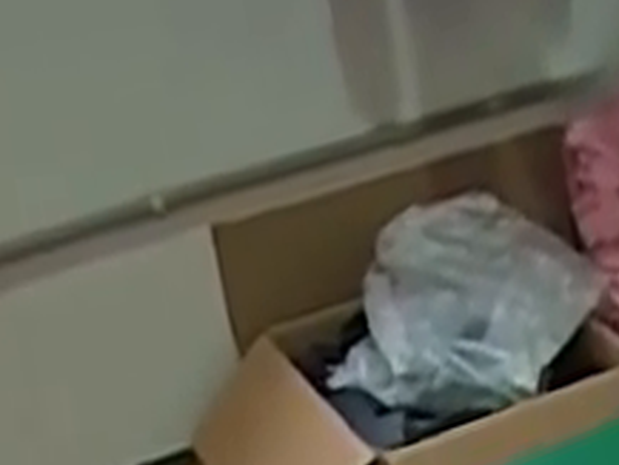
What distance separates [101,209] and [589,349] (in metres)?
0.583

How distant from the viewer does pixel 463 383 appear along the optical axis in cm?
187.2

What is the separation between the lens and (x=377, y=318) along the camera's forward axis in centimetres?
201.2

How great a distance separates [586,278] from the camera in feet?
6.767

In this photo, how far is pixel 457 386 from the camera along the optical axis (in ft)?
6.141

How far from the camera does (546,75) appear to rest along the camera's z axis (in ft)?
7.527

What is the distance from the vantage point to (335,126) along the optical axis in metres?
2.294

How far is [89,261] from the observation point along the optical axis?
6.544 ft

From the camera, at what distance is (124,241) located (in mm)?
1968

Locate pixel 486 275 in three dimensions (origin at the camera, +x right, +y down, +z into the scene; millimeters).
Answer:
(212, 51, 2048)

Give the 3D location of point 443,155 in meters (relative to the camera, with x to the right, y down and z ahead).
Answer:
(0.180, -0.105, 2.310)

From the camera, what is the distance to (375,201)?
7.742 feet

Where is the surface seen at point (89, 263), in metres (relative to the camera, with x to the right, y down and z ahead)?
(-0.246, 0.037, 1.999)
